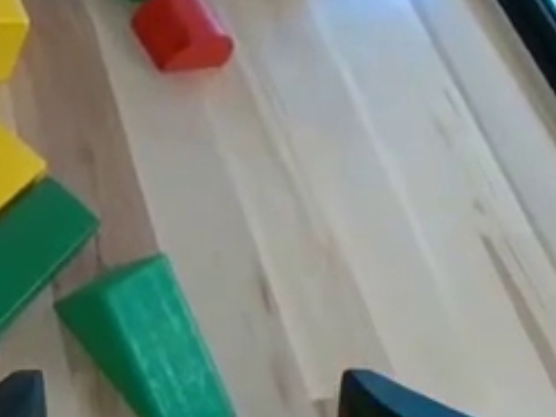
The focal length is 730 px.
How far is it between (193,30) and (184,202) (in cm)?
7.9

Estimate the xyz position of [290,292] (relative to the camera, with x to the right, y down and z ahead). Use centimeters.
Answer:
(0.4, 3.2, 28.2)

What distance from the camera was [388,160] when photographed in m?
0.37

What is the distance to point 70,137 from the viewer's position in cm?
26.3

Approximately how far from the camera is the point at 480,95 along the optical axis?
1.490 ft

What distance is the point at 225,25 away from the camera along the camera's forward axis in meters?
0.36

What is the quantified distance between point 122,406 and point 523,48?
1.317 feet

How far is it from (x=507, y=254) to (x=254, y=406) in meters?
0.18

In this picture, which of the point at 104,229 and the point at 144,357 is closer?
the point at 144,357

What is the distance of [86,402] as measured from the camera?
208mm

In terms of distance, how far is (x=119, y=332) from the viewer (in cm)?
20.8

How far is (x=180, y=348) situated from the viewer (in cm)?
22.1

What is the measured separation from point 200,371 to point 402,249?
0.14 meters

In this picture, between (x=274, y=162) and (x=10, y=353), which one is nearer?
(x=10, y=353)

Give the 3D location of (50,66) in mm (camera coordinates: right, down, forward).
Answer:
(-88, -56, 278)

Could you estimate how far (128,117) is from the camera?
0.937ft

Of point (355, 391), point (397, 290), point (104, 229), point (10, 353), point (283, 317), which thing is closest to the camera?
point (355, 391)

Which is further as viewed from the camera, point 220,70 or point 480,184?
point 480,184

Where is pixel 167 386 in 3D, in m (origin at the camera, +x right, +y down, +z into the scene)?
(-0.033, 0.053, 0.213)

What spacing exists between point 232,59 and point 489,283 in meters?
0.16

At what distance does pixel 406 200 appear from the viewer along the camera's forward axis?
35.7 cm

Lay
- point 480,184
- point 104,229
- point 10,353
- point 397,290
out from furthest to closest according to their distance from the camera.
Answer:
point 480,184, point 397,290, point 104,229, point 10,353

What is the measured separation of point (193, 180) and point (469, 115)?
203mm
